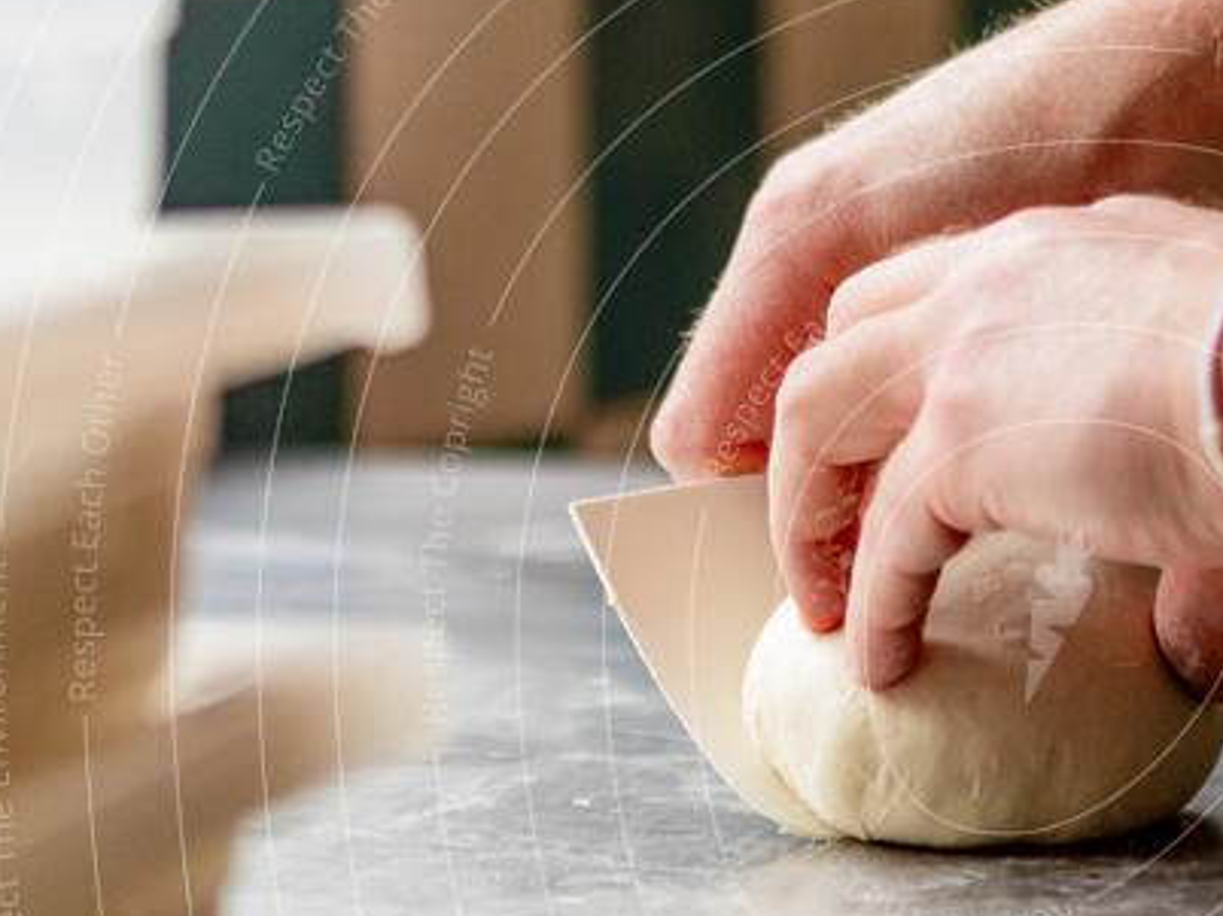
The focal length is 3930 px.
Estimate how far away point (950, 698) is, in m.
0.941
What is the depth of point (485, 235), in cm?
97.7
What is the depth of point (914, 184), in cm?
101.9
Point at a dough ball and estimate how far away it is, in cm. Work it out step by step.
Location: (993, 713)
Endpoints: (749, 725), (1218, 707)
Span in the image = sqrt((1218 - 749)^2 + (725 - 707)^2) = 469 px
Real span: about 11.3 cm
Depth = focal length * real span / span in the image = 3930 * 11.3 / 469 = 94.7 cm
